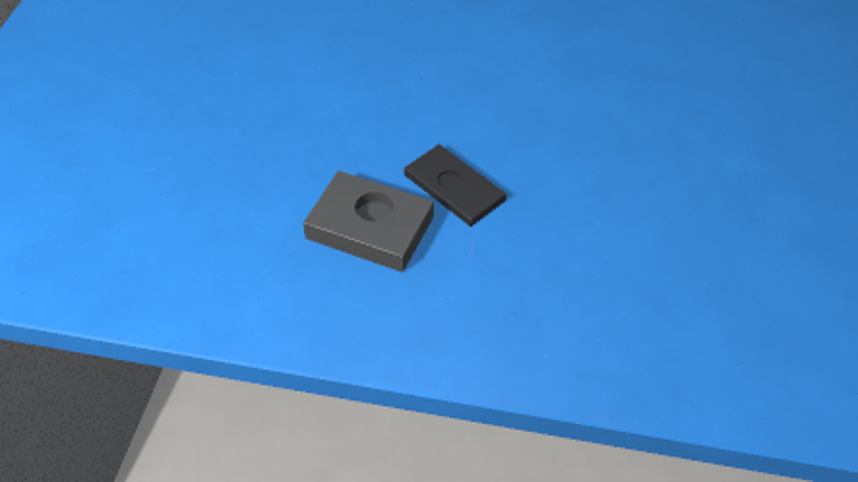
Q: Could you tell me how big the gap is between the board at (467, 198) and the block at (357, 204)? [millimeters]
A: 16 mm
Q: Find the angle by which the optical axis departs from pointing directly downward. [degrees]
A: 39 degrees
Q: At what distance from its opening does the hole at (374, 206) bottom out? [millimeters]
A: 13 mm
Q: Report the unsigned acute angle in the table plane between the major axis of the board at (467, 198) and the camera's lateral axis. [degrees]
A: 46 degrees
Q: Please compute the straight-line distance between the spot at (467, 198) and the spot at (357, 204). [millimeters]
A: 101 mm
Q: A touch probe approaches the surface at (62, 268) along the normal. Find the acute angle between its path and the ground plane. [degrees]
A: 90 degrees
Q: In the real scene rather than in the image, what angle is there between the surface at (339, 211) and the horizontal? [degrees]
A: 0 degrees
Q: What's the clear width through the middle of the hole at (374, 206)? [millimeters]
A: 34 mm
